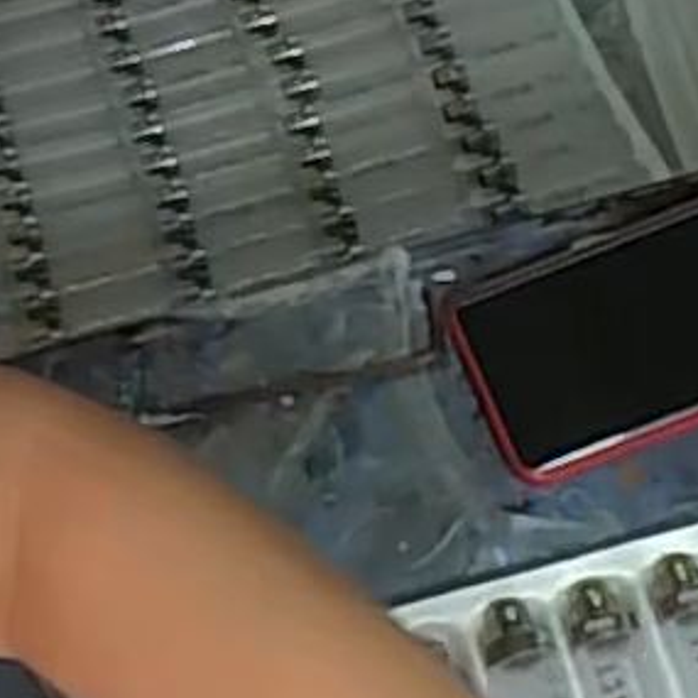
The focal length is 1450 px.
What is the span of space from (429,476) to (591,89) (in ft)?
1.454

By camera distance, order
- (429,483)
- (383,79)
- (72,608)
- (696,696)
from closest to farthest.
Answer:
(72,608)
(696,696)
(429,483)
(383,79)

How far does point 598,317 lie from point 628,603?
10.9cm

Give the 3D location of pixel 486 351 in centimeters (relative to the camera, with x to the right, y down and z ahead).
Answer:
(4.7, 0.1, 50.1)

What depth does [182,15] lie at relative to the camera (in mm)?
911

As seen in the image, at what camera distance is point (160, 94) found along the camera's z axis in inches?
34.74

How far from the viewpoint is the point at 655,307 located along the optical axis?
1.647ft

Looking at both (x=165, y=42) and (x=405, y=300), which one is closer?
(x=405, y=300)

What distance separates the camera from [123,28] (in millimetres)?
907

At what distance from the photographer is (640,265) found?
1.670 ft

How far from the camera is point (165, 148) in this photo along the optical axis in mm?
863

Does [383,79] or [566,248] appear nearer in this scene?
[566,248]

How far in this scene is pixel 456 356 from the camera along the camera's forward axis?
0.502 meters

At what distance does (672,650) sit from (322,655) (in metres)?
0.143

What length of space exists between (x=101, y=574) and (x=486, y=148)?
21.69 inches

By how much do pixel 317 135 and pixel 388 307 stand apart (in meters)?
0.362

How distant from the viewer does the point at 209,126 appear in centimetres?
86.6

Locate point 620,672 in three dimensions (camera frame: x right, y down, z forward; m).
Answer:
(0.080, 0.095, 0.425)

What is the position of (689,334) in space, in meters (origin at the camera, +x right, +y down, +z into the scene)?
(0.117, -0.005, 0.497)

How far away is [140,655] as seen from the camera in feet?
1.101

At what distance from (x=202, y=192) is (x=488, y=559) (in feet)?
1.388

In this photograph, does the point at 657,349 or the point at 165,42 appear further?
the point at 165,42

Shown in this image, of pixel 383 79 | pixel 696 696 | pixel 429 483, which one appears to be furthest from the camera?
pixel 383 79
